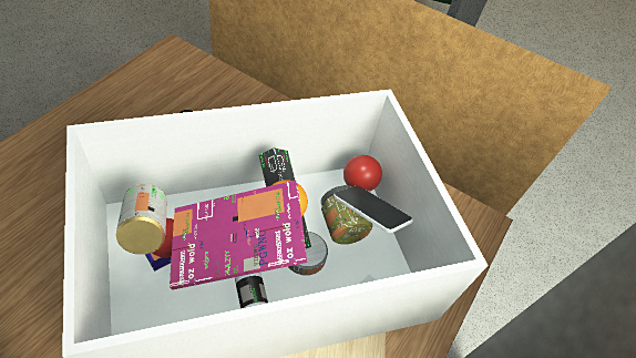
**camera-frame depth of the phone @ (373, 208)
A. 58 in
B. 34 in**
B.

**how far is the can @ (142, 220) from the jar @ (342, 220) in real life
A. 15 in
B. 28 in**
A.

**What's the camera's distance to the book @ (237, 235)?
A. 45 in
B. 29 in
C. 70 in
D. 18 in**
B.

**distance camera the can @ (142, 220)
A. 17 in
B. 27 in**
B.

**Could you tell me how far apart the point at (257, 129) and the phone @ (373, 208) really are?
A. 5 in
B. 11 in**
B.

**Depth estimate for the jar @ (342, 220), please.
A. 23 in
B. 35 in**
B.

